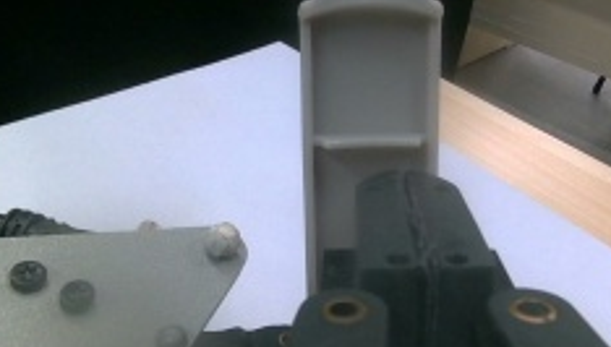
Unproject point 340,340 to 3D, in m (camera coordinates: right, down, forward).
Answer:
(0.004, 0.019, 0.063)

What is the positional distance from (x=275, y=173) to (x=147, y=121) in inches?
4.39

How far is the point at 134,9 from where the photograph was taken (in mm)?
721

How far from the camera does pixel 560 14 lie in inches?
53.99

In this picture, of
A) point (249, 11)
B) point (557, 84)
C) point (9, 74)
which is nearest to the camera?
point (9, 74)

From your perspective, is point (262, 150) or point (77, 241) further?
point (262, 150)

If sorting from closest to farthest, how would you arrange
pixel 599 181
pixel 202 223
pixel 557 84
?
1. pixel 202 223
2. pixel 599 181
3. pixel 557 84

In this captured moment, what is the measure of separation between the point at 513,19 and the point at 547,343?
1578 mm

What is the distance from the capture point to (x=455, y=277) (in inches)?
2.98

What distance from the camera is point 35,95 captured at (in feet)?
2.253

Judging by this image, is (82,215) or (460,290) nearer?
(460,290)

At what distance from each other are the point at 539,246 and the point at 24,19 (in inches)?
23.08

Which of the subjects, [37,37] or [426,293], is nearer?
[426,293]

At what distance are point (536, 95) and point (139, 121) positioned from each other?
1.652 m

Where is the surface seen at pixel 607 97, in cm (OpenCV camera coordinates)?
(97.8, -24.6, 176.5)

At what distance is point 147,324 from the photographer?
0.254 ft

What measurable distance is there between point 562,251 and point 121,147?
279mm

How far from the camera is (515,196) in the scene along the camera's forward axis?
0.331 m

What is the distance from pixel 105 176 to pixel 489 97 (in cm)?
161.0

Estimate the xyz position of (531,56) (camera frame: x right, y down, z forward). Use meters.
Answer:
(0.821, -0.427, 2.006)

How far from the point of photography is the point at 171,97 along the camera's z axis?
1.427ft

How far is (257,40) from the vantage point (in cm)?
87.9

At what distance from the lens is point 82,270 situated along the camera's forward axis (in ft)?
0.277
